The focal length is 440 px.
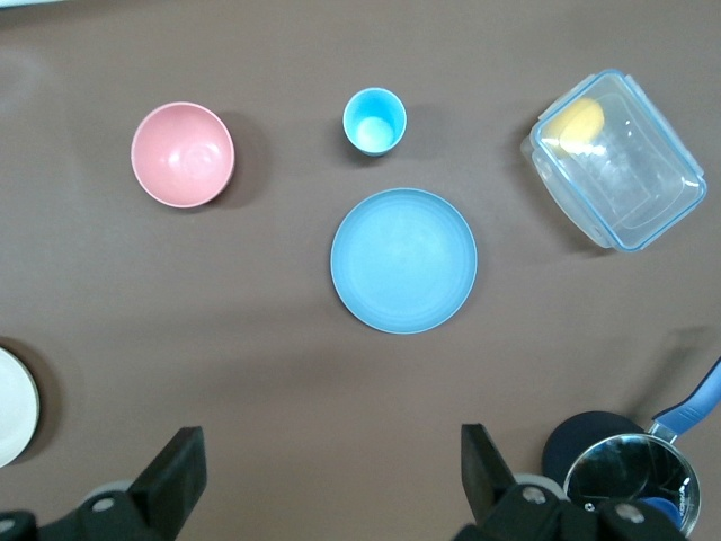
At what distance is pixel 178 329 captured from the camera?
637 millimetres

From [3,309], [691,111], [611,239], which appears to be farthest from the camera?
[3,309]

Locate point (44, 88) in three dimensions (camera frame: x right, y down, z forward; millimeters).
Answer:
(-455, -262, 617)

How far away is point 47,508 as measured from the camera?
66.0cm

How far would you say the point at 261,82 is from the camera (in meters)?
0.61

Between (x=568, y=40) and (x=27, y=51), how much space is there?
756 mm

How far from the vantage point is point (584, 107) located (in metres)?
0.54

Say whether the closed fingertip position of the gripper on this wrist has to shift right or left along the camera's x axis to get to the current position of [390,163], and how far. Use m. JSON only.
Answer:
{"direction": "right", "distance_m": 0.049}

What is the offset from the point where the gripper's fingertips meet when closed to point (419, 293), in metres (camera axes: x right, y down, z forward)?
(0.091, -0.030, 0.456)

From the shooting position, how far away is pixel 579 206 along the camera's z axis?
1.774 ft

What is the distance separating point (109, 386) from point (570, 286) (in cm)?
69.0

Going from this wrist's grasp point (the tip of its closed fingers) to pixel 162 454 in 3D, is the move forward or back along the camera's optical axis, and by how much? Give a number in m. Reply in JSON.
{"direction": "back", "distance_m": 0.036}

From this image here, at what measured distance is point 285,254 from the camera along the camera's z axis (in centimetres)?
62.4

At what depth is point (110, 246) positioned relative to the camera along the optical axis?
2.067 feet

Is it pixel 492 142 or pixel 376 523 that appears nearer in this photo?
pixel 492 142

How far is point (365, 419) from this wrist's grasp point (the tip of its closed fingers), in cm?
50.1

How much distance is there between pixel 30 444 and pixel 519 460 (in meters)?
0.73

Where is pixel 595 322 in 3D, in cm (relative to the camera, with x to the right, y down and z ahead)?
(33.1, 7.2, 61.8)

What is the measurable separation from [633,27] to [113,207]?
0.77m

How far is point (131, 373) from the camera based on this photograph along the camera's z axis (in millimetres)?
644

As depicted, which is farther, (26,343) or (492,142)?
(26,343)

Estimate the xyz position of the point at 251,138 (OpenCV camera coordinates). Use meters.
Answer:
(-0.157, -0.189, 0.613)

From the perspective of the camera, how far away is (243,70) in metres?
0.61

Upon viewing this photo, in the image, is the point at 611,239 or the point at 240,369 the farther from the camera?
the point at 240,369

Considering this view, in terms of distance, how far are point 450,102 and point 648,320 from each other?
1.370 ft

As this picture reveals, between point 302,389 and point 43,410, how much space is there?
39.4 cm

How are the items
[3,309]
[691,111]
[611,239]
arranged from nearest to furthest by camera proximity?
[611,239] → [691,111] → [3,309]
